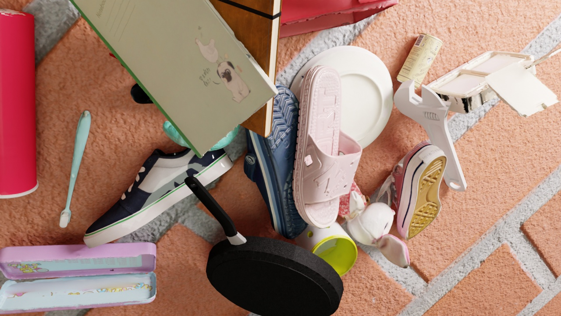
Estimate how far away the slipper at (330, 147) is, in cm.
56.7
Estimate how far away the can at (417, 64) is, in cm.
63.2
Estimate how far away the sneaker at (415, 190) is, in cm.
69.7
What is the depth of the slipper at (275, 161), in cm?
60.7
